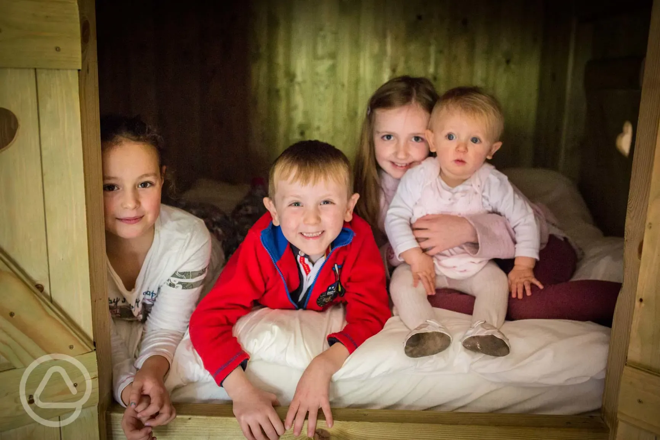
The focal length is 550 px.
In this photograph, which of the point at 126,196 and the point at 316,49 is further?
the point at 316,49

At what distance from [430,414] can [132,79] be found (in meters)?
1.67

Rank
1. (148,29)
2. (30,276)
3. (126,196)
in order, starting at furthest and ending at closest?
(148,29) → (126,196) → (30,276)

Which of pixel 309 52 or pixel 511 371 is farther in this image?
pixel 309 52

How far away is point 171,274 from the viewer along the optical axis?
130 centimetres

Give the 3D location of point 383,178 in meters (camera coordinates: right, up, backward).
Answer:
(0.16, 0.12, -1.66)

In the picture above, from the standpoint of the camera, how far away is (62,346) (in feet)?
3.45

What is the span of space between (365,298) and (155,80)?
4.46 feet

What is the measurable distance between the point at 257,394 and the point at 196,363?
0.54 feet

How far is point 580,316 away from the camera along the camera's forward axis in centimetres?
133

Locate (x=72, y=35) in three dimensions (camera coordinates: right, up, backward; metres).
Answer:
(-0.44, 0.32, -0.95)

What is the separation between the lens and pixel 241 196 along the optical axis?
207 centimetres

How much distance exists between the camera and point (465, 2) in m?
2.27

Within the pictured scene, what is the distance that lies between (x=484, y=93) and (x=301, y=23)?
1055 mm

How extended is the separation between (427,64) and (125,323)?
1.61 meters

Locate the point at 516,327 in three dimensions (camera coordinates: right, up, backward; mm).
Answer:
(438, -252, -1297)

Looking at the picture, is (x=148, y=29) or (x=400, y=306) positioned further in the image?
(x=148, y=29)

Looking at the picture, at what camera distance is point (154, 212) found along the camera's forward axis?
1.25 meters

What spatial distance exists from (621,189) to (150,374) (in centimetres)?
172

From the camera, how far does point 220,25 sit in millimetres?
2189

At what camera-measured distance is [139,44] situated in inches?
83.5

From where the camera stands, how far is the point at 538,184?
6.82 ft

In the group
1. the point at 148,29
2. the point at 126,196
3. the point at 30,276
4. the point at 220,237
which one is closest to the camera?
the point at 30,276
